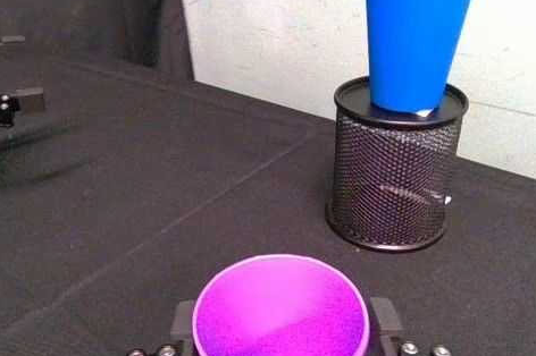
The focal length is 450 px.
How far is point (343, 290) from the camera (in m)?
0.172
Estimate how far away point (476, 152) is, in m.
0.685
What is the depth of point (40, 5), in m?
0.806
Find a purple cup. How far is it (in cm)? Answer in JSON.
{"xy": [281, 324], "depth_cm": 20.0}
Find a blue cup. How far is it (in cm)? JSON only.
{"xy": [417, 0], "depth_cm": 23.8}
